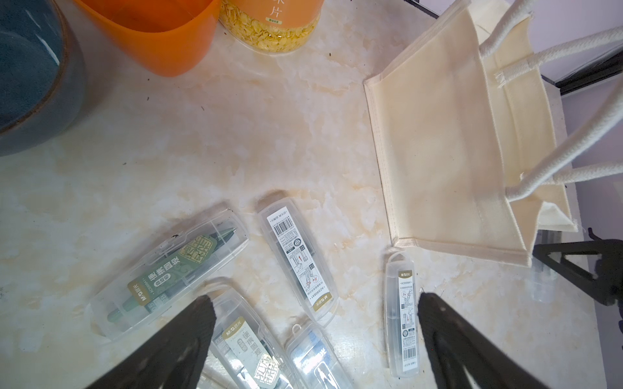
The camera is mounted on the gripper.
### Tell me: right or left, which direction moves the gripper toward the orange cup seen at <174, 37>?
left

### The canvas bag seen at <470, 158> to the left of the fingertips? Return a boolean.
false

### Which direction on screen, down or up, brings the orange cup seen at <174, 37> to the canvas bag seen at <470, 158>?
down

